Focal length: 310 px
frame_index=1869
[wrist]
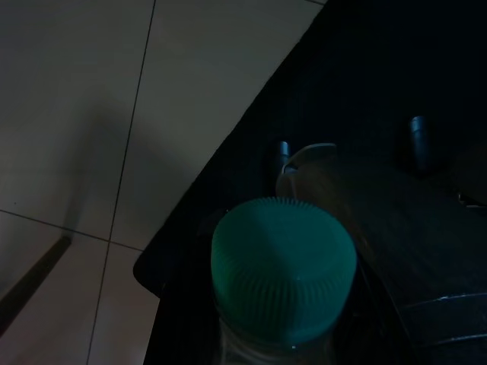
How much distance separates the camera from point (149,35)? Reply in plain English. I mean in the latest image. Point (149,35) appears at a camera distance of 59.4 cm.
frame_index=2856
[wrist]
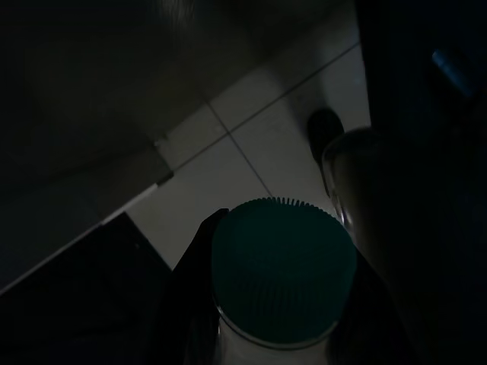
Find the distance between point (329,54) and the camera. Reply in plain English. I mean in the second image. In camera coordinates, point (329,54) has a depth of 56.9 cm.
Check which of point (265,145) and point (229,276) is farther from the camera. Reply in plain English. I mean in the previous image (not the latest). Depth comparison of point (265,145) and point (229,276): the farther is point (265,145).
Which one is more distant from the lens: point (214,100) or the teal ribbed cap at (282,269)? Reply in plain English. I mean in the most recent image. Of point (214,100) and the teal ribbed cap at (282,269), the one farther from the camera is point (214,100).
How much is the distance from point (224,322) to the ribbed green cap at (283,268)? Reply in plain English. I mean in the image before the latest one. Taking depth into account, point (224,322) and the ribbed green cap at (283,268) are 1.8 cm apart.
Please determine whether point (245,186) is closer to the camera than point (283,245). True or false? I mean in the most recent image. false
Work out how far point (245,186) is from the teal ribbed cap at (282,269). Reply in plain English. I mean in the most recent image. The direct distance between point (245,186) and the teal ribbed cap at (282,269) works out to 59.0 cm.
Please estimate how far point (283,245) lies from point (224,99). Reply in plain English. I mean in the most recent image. Point (283,245) and point (224,99) are 56.9 cm apart.
